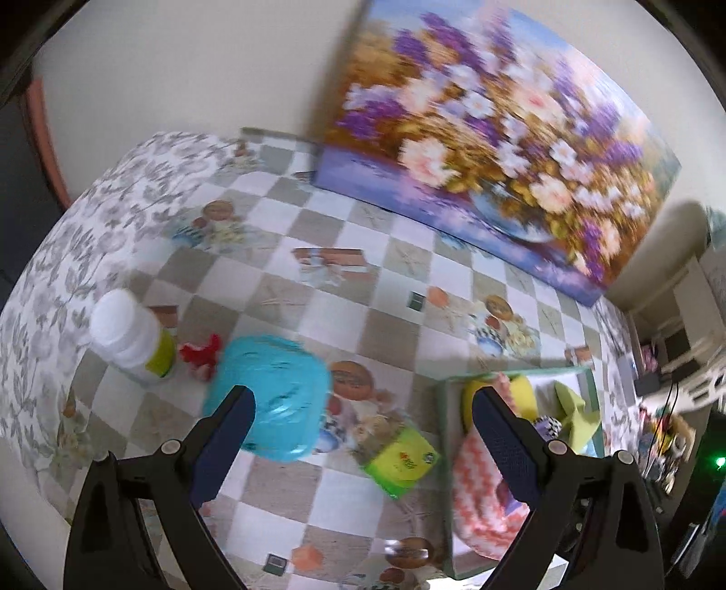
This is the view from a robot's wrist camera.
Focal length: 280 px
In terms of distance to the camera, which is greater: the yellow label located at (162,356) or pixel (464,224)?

Pixel (464,224).

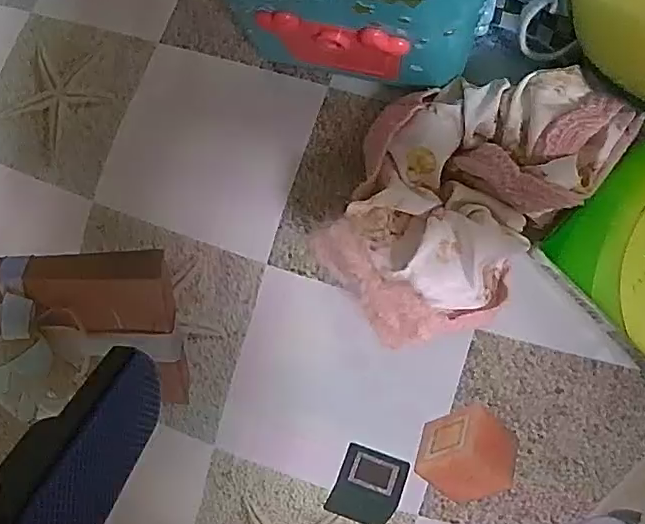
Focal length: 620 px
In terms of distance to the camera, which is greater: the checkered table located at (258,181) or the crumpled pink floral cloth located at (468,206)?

The checkered table.

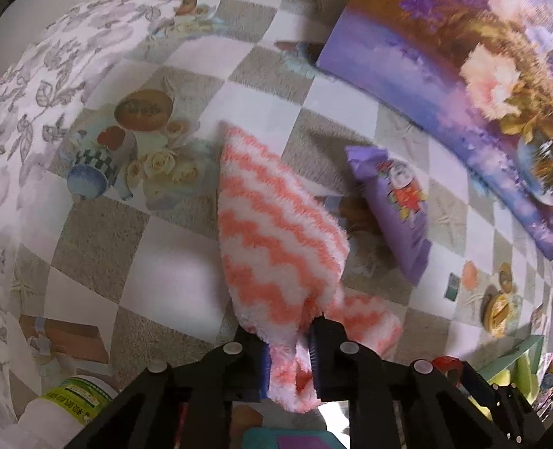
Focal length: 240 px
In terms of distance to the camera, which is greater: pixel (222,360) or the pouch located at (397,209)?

The pouch located at (397,209).

